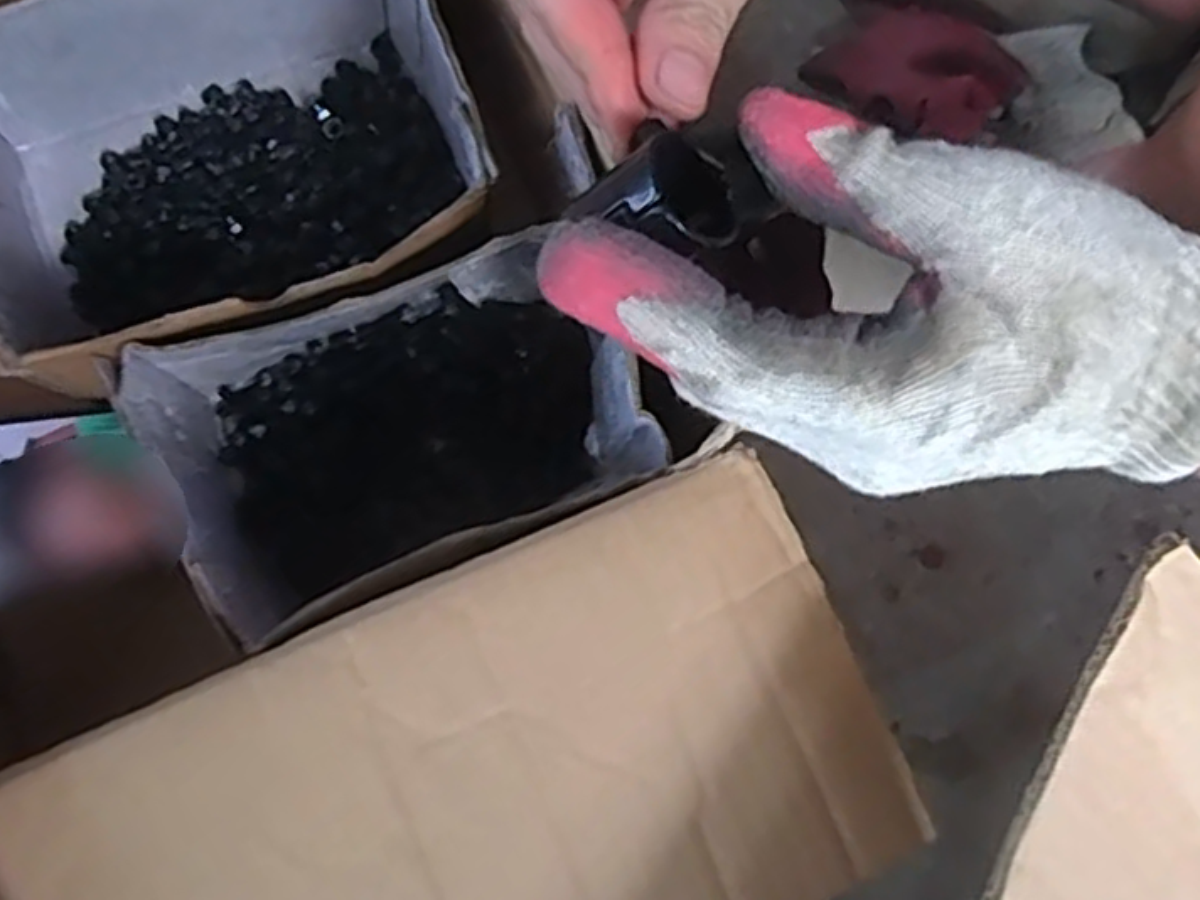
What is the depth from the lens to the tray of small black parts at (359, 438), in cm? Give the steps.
Edge pixels: (183, 558), (635, 362)
True size across the line of sight ≈ 20.2 cm
Apparent size = √((635 - 183)² + (558 - 362)²) = 493 px
Focal length ≈ 1010 px
Depth = focal length × true size / apparent size = 1010 × 20.2 / 493 = 41.4 cm
